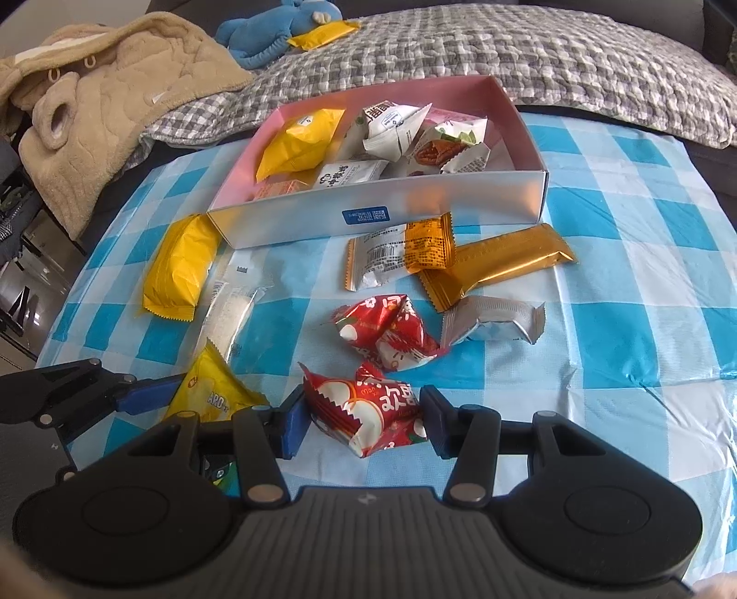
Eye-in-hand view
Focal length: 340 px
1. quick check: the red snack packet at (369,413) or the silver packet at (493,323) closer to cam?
the red snack packet
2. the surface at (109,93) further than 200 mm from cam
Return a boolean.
true
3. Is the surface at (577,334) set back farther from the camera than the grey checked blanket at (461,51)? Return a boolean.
false
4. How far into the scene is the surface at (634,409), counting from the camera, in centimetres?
I'd say 13.6 cm.
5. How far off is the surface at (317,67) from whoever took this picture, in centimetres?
Somewhere near 38.1 cm.
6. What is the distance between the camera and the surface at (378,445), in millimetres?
Its depth is about 118 mm.
